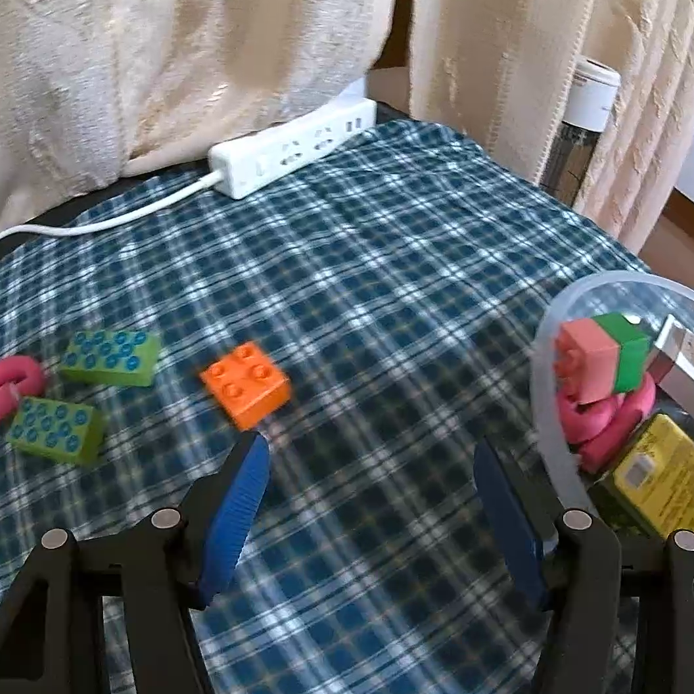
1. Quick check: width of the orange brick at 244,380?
3.1 centimetres
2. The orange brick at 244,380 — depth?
18.5 centimetres
